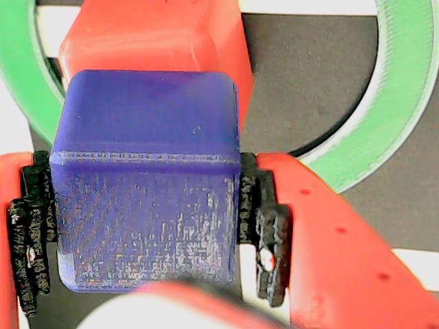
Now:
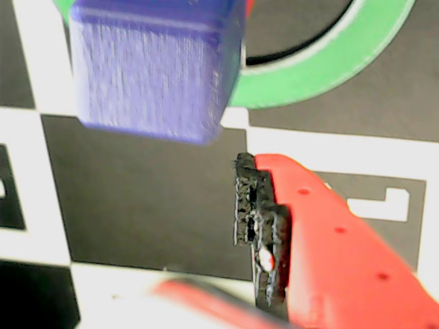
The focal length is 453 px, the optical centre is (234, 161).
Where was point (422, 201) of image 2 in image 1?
out of view
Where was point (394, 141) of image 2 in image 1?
[407, 251]
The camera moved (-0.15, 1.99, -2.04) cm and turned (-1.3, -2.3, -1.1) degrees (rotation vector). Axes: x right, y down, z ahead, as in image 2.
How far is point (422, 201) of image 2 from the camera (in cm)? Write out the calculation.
Same point in image 1: out of view, so can't triangulate
Estimated depth ≈ 10.5 cm
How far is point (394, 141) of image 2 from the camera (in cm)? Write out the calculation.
Same point in image 1: (407, 251)
Lens distortion: small
With the camera's turn undone = (407, 251) rotated by (1.3, 2.3, 1.1) degrees = (426, 245)
Disparity in y = 245 − 141 = 104 px
Pixels from centre = 245 − 161 = 84 px
Depth = (focal length × move down − pixels from centre × move ahead) ÷ disparity = (453 × 1.99 − 84 × (-2.04)) ÷ 104 = (901.47 − (-171.36)) ÷ 104 = 1072.83 ÷ 104 = 10.3 cm
